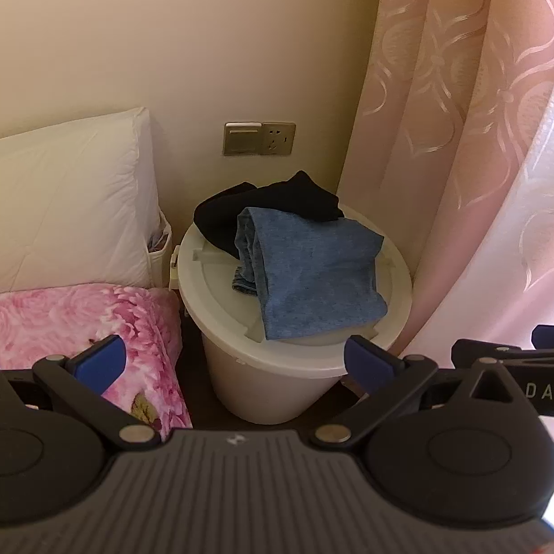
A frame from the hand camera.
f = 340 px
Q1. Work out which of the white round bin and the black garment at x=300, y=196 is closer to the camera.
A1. the black garment

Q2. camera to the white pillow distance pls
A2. 517 millimeters

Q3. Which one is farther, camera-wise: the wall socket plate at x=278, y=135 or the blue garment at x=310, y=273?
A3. the wall socket plate

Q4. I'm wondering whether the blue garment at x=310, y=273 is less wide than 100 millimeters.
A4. no

